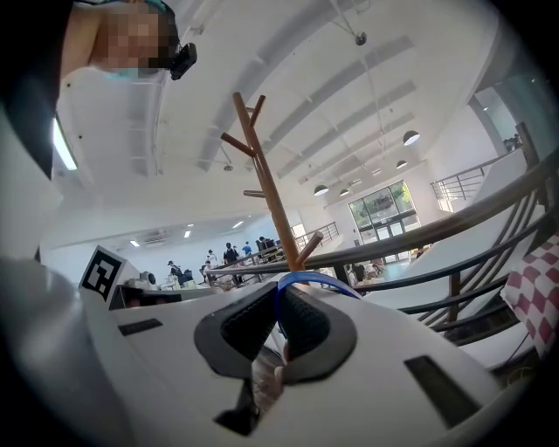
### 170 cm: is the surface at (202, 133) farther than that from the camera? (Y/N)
Y

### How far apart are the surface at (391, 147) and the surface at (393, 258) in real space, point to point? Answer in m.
The actual distance between the surface at (391, 147) and the surface at (393, 258) is close to 4.907 m.

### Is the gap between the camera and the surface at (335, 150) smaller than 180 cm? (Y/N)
N

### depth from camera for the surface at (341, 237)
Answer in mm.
The range from the camera to the surface at (341, 237) is 6303 mm.

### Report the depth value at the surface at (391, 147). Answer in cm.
Along the camera's viewing axis, the surface at (391, 147) is 389.5 cm out.

